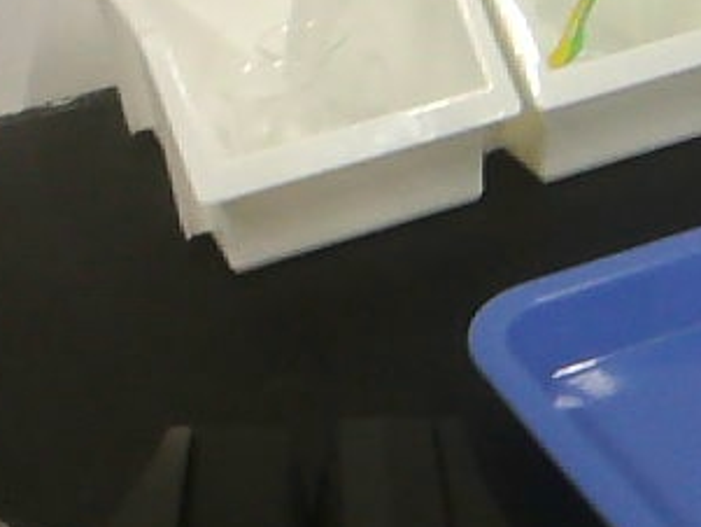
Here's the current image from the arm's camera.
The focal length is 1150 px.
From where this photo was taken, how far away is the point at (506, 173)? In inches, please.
23.2 in
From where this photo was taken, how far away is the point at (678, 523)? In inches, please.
15.2 in
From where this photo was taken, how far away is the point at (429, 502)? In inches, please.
3.9 in
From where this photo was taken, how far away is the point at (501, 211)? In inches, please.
22.2 in
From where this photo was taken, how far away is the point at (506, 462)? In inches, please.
16.5 in
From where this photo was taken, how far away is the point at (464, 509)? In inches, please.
3.8 in
